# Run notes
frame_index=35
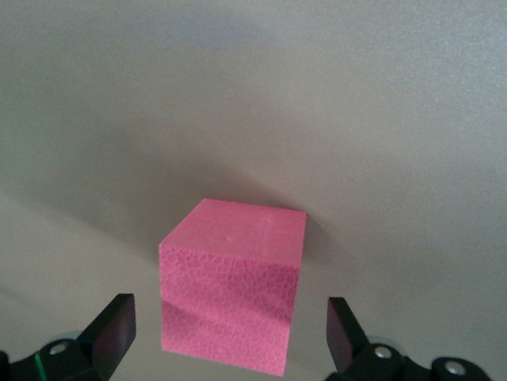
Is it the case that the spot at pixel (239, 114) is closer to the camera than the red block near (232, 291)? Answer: no
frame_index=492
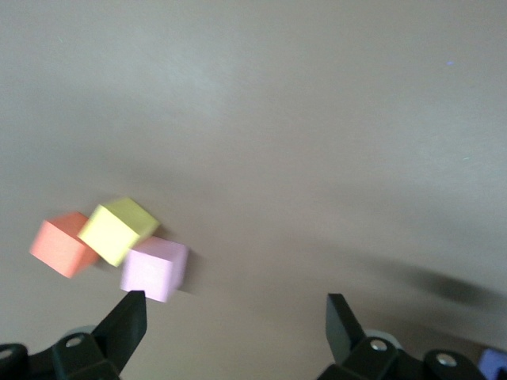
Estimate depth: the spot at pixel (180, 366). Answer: 19.6 inches
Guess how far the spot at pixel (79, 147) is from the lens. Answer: 17.7 inches
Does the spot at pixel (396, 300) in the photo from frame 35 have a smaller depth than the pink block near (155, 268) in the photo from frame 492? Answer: yes
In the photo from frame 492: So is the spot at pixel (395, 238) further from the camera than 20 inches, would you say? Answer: no
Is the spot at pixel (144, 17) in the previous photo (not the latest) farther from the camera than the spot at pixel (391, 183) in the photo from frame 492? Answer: no
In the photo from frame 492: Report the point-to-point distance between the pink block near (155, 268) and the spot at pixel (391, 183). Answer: 12.9 inches
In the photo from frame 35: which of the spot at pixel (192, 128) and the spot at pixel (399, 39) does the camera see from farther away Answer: the spot at pixel (192, 128)
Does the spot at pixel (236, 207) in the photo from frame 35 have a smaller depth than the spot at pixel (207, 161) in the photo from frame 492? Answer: yes
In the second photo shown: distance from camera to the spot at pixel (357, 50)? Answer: 14.7 inches
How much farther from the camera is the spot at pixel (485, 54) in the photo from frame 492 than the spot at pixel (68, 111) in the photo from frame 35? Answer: 6.8 inches
